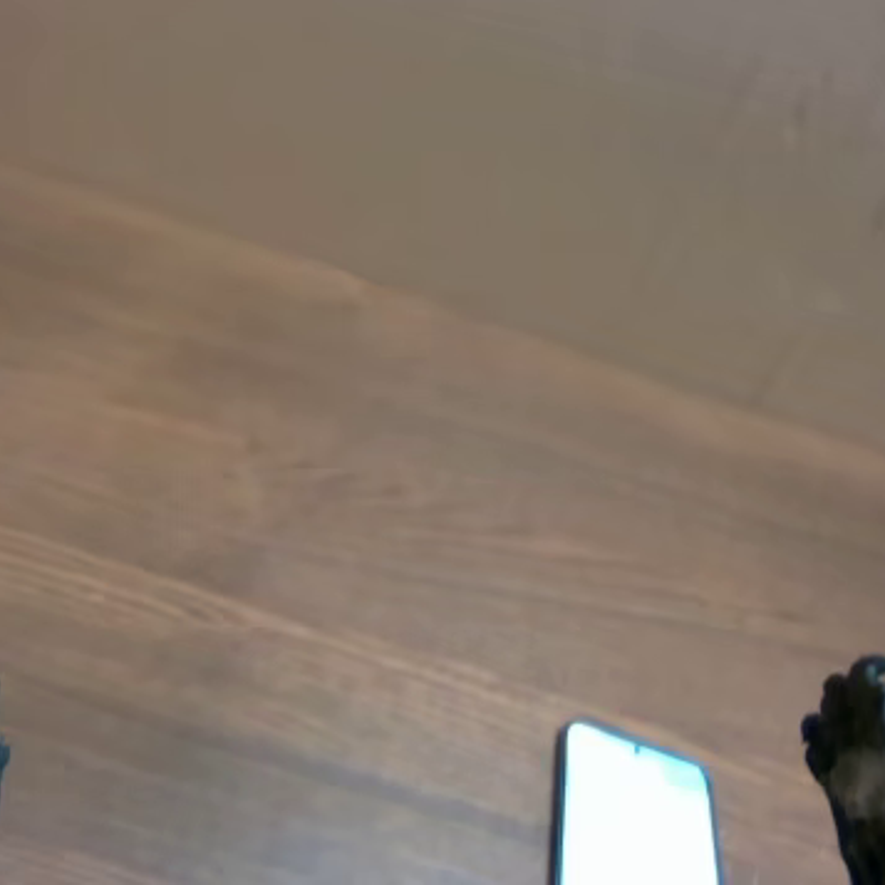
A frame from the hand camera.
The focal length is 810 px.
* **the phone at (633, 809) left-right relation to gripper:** Right
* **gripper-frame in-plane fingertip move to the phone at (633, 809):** Right 116 mm and down 246 mm
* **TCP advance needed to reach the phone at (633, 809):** 189 mm
